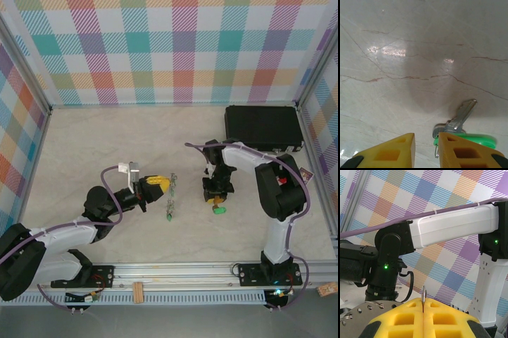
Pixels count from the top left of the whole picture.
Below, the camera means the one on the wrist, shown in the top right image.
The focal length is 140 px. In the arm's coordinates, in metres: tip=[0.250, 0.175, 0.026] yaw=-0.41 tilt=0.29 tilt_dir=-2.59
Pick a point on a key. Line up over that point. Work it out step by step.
Key: pixel (463, 113)
Going straight down, the gripper lands at: (429, 119)
Offset right in the picture ≈ 0.023 m
Offset up in the picture ≈ 0.013 m
Picture right, in the arm's axes = (cos(yaw), sin(yaw)) = (cos(-0.41), sin(-0.41)) = (0.917, -0.399)
Picture up, in the arm's axes = (-sin(yaw), cos(yaw)) = (0.399, 0.917)
Move = offset right × picture right + offset up × picture up = 0.023 × (0.917, -0.399) + 0.013 × (0.399, 0.917) = (0.026, 0.003) m
Goal = tip + move = (0.250, 0.175) + (0.026, 0.003) = (0.276, 0.178) m
Length of the move = √(0.026² + 0.003²) = 0.026 m
Already lined up (within 0.02 m)? 0.026 ≥ 0.02, so no
